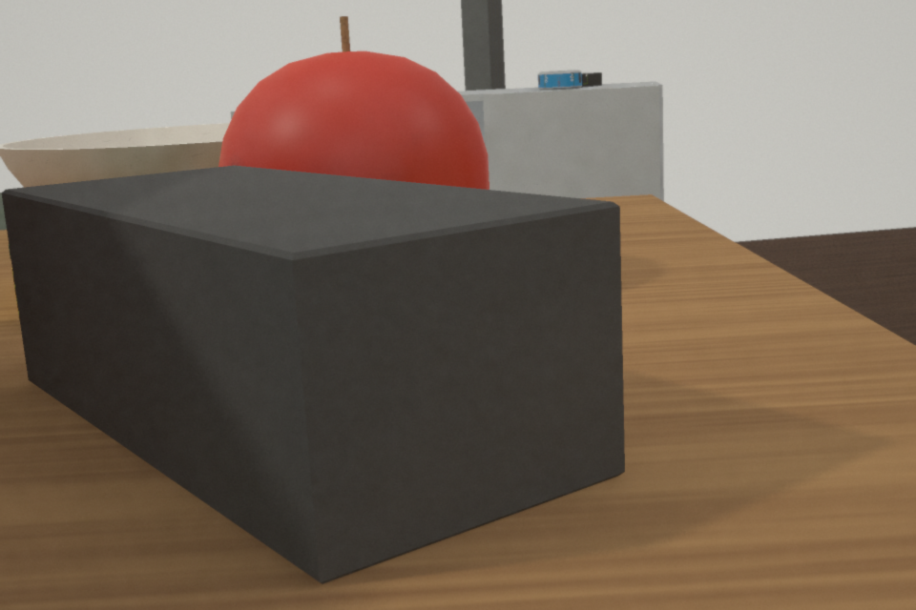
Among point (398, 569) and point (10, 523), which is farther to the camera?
point (10, 523)

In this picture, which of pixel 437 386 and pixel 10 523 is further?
pixel 10 523

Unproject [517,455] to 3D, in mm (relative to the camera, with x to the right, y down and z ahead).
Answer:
(9, 23, 167)

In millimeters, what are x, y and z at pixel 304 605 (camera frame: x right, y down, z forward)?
(-20, 40, 144)

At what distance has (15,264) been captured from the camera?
0.821ft

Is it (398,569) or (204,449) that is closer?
(398,569)

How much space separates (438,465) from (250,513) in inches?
1.19

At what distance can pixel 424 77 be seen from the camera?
12.09 inches

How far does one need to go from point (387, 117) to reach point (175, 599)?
17.1 centimetres

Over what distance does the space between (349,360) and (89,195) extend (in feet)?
0.342

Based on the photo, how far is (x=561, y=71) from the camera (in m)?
2.069

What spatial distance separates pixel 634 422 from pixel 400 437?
70mm

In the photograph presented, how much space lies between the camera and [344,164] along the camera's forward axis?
0.288m

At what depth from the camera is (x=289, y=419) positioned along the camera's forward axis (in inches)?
5.81

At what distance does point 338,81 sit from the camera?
295mm

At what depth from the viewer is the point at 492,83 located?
3.140 m

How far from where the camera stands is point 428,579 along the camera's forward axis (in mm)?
150

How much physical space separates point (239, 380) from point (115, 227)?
0.162 ft

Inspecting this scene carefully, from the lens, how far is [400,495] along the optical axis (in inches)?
6.09

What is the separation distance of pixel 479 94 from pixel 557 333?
194.5 cm

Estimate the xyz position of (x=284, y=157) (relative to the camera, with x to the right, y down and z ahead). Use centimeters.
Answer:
(-4.7, -4.0, 29.1)
